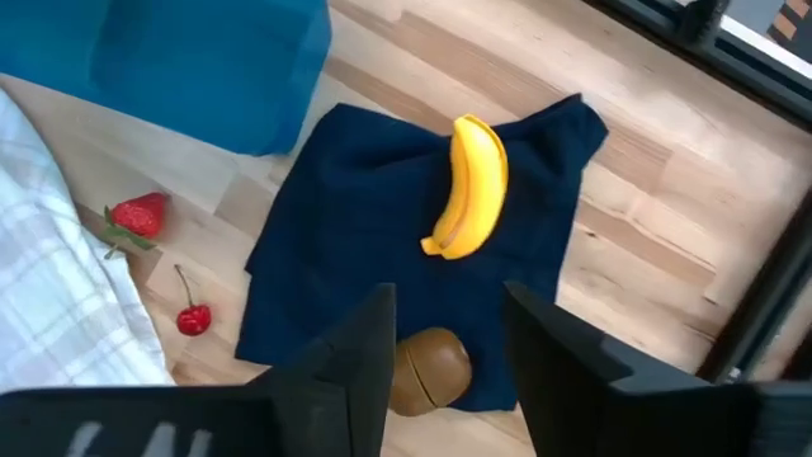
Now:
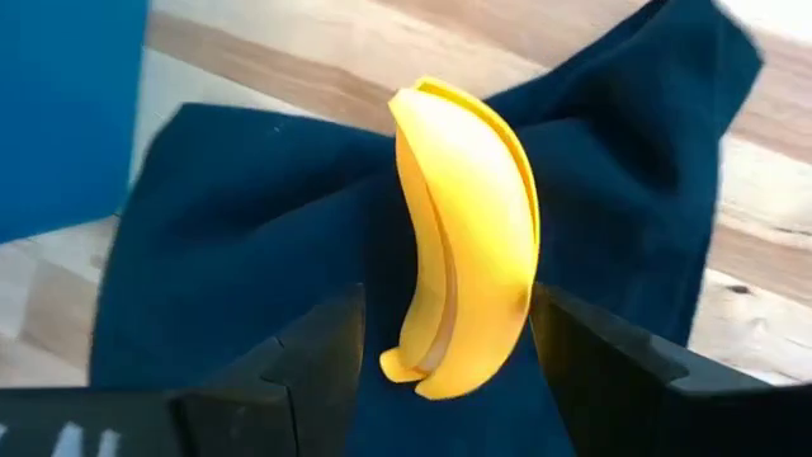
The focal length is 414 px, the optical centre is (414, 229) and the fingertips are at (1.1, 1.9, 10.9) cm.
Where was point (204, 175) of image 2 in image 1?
[351, 140]
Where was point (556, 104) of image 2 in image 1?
[520, 135]
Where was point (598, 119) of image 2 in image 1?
[536, 144]
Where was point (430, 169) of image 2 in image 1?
[470, 154]
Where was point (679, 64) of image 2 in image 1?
[568, 127]
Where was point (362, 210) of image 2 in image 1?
[426, 167]
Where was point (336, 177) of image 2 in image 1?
[418, 150]
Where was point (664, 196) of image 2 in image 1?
[558, 178]
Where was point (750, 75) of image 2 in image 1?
[600, 136]
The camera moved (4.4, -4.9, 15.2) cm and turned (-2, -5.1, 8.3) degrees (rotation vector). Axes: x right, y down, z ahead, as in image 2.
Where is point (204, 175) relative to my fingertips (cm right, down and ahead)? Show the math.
In image 1: (351, 140)
Lens distortion: small
With the camera's turn undone = (351, 140) rotated by (2, 5.1, -8.3) degrees = (375, 133)
Disparity in x = 375 − 204 = 171 px
Pixels from centre = 375 − 414 = -39 px
Depth = (focal length × move right − pixels from centre × move ahead) / disparity = (414 × 4.4 − (-39) × 15.2) / 171 = (1821.6 − (-592.8)) / 171 = 2414.4 / 171 = 14.1 cm
Right of the camera = (x − centre x) × depth / focal length = (204 − 414) × 14.1 / 414 = -7.2 cm
Down from the camera = (y − centre y) × depth / focal length = (175 − 229) × 14.1 / 414 = -1.8 cm
Offset = (right, down, depth) − fingertips = (-7.2, -1.8, 14.1) − (1.1, 1.9, 10.9) = (-8.3, -3.7, 3.2) cm
Between the fingers? no
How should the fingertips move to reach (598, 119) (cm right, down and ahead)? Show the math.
In image 1: (536, 144)
Lens distortion: small
With the camera's turn undone = (536, 144) rotated by (2, 5.1, -8.3) degrees = (563, 106)
Disparity in x = 563 − 598 = -35 px
Pixels from centre = 563 − 414 = 149 px
Depth = (focal length × move right − pixels from centre × move ahead) / disparity = (414 × 4.4 − 149 × 15.2) / (-35) = (1821.6 − 2264.8) / (-35) = -443.2 / (-35) = 12.7 cm
Right of the camera = (x − centre x) × depth / focal length = (598 − 414) × 12.7 / 414 = 5.6 cm
Down from the camera = (y − centre y) × depth / focal length = (119 − 229) × 12.7 / 414 = -3.4 cm
Offset = (right, down, depth) − fingertips = (5.6, -3.4, 12.7) − (1.1, 1.9, 10.9) = (4.5, -5.3, 1.8) cm
Between the fingers? no
